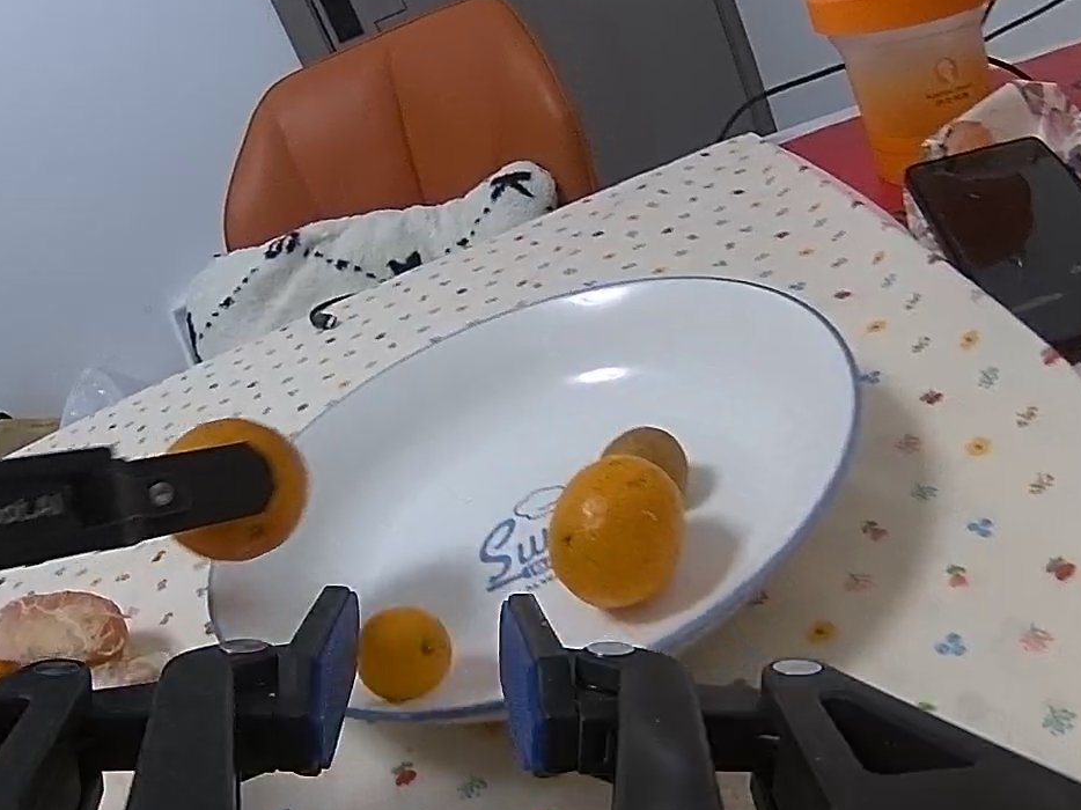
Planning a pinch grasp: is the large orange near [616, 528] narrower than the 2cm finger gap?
No

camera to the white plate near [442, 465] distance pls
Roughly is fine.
33cm

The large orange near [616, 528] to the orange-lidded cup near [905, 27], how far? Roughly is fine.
31cm

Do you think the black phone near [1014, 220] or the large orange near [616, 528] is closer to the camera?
The large orange

